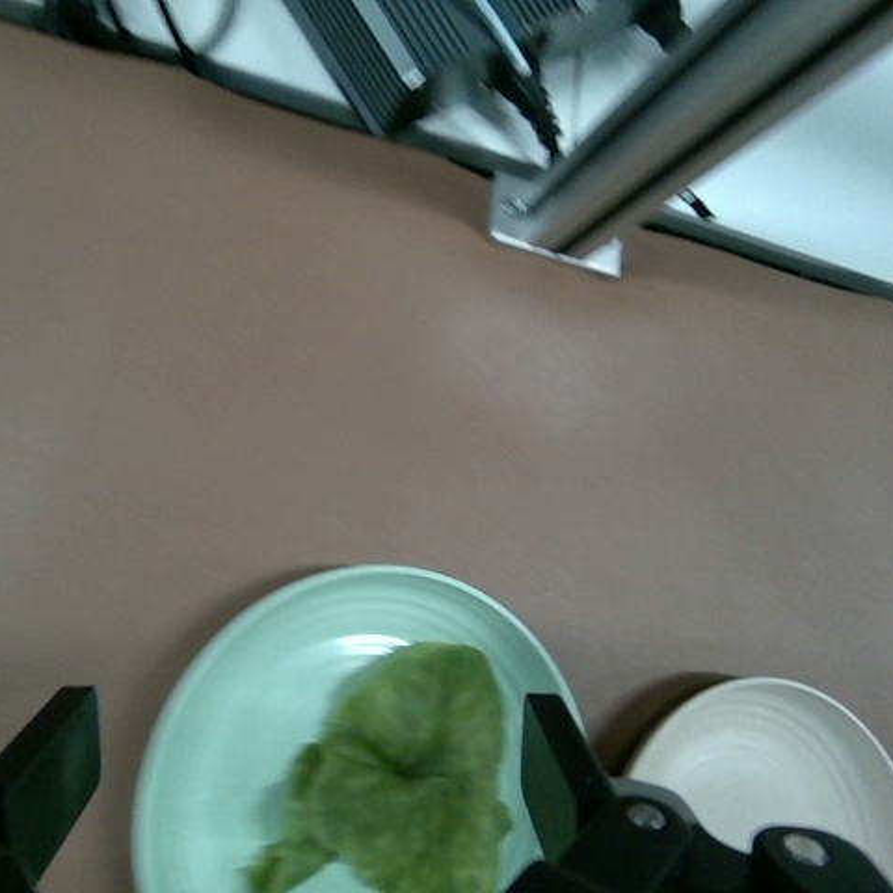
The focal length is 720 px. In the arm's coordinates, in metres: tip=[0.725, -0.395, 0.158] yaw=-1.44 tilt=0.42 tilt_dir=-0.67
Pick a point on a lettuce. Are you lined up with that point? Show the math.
Lettuce: at (395, 800)
Spot straight below the gripper: (228, 672)
Error right in the picture ≈ 0.072 m
Error up in the picture ≈ -0.056 m
Picture right, in the arm's axes = (cos(yaw), sin(yaw)) = (cos(-1.44), sin(-1.44)) = (0.130, -0.991)
Picture up, in the arm's axes = (-sin(yaw), cos(yaw)) = (0.991, 0.130)
Move = error right * picture right + error up * picture up = 0.072 * (0.130, -0.991) + (-0.056) * (0.991, 0.130) = (-0.046, -0.079) m
Goal = tip + move = (0.725, -0.395) + (-0.046, -0.079) = (0.679, -0.474) m
Length of the move = sqrt((-0.046)^2 + (-0.079)^2) = 0.091 m
Lined up (within 0.02 m)? 0.091 >= 0.02, so no
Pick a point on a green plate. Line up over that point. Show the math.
Green plate: at (259, 689)
Spot straight below the gripper: (228, 672)
Error right in the picture ≈ 0.015 m
Error up in the picture ≈ -0.008 m
Picture right, in the arm's axes = (cos(yaw), sin(yaw)) = (cos(-1.44), sin(-1.44)) = (0.130, -0.991)
Picture up, in the arm's axes = (-sin(yaw), cos(yaw)) = (0.991, 0.130)
Move = error right * picture right + error up * picture up = 0.015 * (0.130, -0.991) + (-0.008) * (0.991, 0.130) = (-0.006, -0.016) m
Goal = tip + move = (0.725, -0.395) + (-0.006, -0.016) = (0.719, -0.411) m
Length of the move = sqrt((-0.006)^2 + (-0.016)^2) = 0.017 m
Lined up before the move (within 0.02 m)? 0.017 < 0.02, so yes
